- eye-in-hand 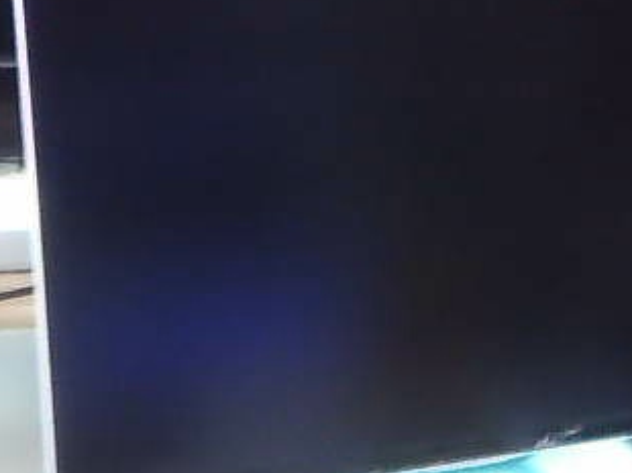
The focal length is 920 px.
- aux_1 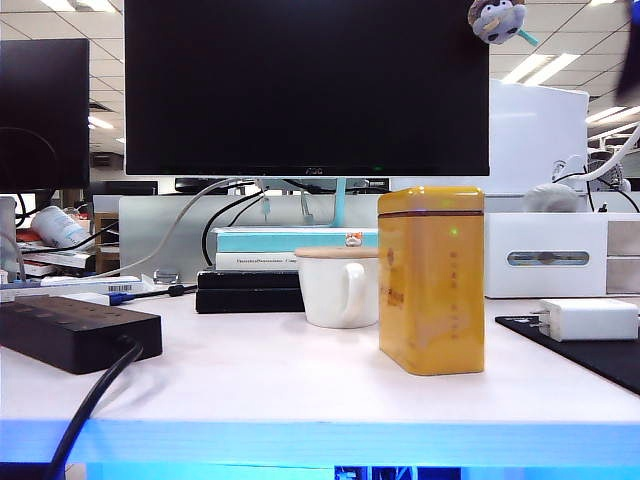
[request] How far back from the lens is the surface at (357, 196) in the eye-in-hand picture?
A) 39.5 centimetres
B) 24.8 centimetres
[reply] A
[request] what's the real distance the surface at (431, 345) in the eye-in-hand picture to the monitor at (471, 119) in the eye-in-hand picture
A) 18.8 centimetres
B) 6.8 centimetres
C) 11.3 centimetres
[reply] C
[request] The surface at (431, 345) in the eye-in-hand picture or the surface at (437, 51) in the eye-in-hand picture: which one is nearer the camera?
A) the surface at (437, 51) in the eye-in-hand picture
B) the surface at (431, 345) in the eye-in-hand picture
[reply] A
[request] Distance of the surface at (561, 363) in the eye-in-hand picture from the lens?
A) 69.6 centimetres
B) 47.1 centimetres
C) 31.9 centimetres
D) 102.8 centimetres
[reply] B
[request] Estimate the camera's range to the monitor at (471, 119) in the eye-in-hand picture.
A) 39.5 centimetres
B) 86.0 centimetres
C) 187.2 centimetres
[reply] A
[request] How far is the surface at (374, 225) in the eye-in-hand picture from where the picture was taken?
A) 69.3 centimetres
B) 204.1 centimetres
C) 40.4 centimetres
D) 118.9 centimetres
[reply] C
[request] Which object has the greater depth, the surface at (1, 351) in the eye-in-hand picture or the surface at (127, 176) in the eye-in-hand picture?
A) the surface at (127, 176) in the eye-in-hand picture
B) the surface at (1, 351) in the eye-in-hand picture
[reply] B
